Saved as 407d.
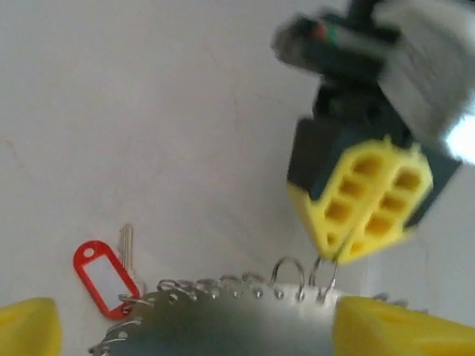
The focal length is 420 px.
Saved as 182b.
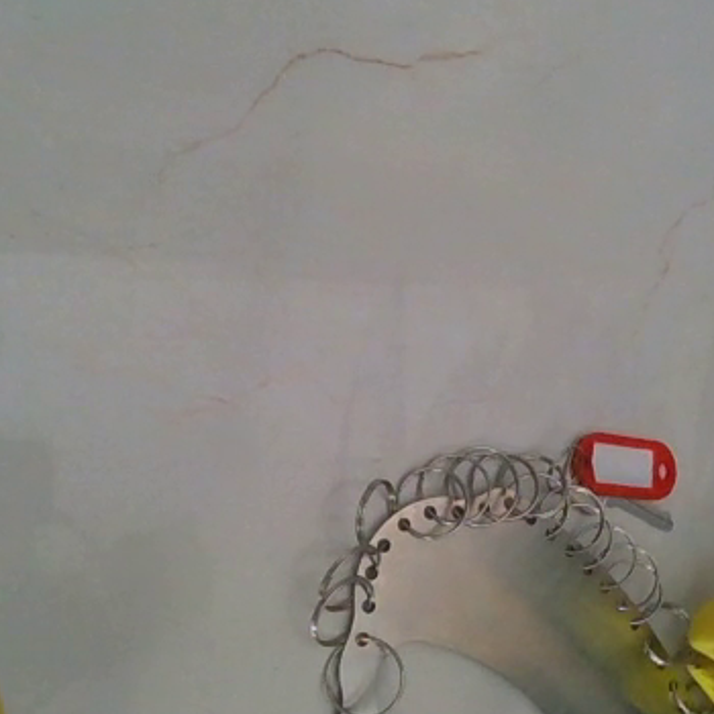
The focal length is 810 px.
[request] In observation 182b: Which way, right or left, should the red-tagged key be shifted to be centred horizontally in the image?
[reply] Left
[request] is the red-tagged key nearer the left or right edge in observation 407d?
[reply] Left
